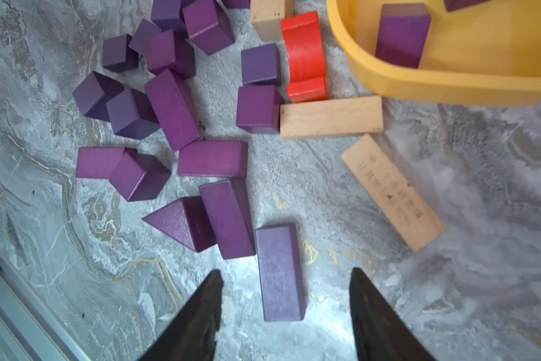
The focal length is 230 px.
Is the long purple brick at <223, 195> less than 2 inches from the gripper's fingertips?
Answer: No.
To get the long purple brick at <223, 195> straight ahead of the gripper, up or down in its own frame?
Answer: Down.
